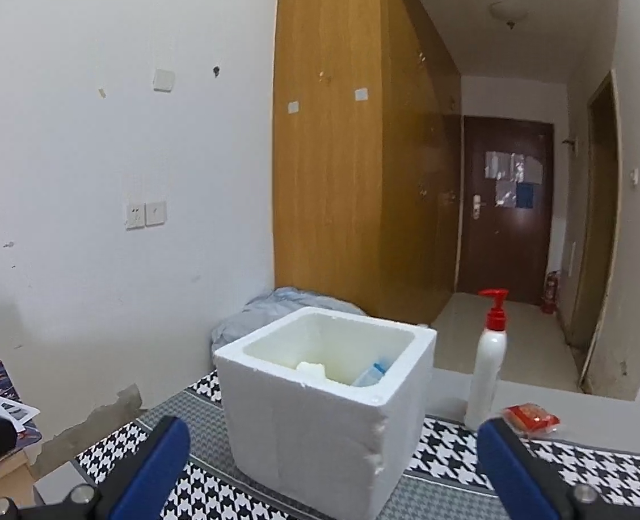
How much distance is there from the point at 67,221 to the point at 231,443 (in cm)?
95.6

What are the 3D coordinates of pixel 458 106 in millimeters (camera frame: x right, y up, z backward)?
(1414, 1681, -3234)

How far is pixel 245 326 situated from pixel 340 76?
1.225m

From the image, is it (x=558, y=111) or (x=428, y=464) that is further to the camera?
(x=558, y=111)

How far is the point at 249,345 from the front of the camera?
34.6 cm

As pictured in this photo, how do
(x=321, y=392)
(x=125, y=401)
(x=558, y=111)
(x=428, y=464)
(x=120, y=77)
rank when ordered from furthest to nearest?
(x=558, y=111), (x=125, y=401), (x=120, y=77), (x=428, y=464), (x=321, y=392)

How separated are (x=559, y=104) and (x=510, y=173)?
1.055m

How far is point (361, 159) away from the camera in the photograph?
151.5 cm

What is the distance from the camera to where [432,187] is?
2.370m

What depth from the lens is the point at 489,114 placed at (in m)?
3.305

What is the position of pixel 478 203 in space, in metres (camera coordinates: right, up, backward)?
(1.722, 0.676, -3.545)

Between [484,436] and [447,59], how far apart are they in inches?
134.67

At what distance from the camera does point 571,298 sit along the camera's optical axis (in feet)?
7.979

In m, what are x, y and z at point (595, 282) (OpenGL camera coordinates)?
(2.123, -0.071, -2.077)

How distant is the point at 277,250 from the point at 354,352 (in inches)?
57.04

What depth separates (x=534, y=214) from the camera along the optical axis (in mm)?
3231

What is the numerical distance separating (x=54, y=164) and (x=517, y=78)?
4.117m

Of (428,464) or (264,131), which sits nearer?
(428,464)

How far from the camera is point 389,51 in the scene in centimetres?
145.0

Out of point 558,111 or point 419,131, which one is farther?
point 558,111

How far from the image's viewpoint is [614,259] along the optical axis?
4.883ft

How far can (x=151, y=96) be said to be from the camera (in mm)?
1092

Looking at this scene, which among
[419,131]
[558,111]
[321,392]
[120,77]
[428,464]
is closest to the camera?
[321,392]
